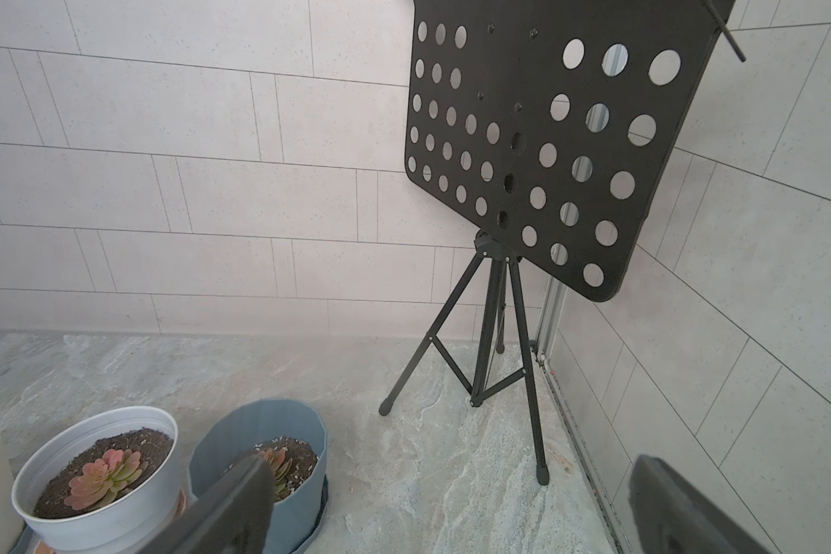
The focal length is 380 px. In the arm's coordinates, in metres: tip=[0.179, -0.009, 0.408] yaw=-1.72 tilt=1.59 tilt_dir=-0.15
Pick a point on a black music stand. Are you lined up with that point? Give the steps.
Black music stand: at (563, 42)
Going straight down, the gripper lands: below the picture
Offset right in the picture: about 0.096 m
Offset up in the picture: about 0.338 m
Picture right, in the arm's axes = (cos(yaw), sin(yaw)) = (cos(-1.72), sin(-1.72)) = (-0.149, -0.989)
Picture up, in the arm's axes = (-sin(yaw), cos(yaw)) = (0.989, -0.149)
Move = offset right * picture right + offset up * picture up = 0.096 * (-0.149, -0.989) + 0.338 * (0.989, -0.149) = (0.320, -0.145) m
Goal = tip + move = (0.179, -0.009) + (0.320, -0.145) = (0.499, -0.154) m
Distance to move = sqrt(0.320^2 + (-0.145)^2) = 0.351 m
Lined up (within 0.02 m)? 0.351 >= 0.02, so no
